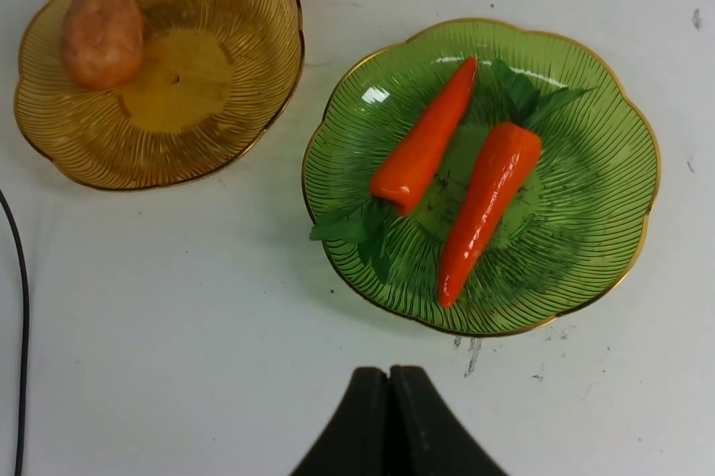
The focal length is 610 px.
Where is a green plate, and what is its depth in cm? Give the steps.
Pixel: (566, 245)
Edge pixels: (314, 133), (646, 221)
Size in the image = sqrt((646 - 314)**2 + (221 - 133)**2) = 343 px
Actual size ~ 24.6 cm
Depth = focal length * actual size / size in the image = 610 * 24.6 / 343 = 43.7 cm
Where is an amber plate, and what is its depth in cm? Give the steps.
Pixel: (143, 135)
Edge pixels: (15, 95), (291, 95)
Size in the image = 291 - 15 = 276 px
Actual size ~ 23.5 cm
Depth = focal length * actual size / size in the image = 610 * 23.5 / 276 = 51.9 cm
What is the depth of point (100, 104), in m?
0.532
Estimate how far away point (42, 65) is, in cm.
52.8
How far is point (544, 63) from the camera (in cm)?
47.0
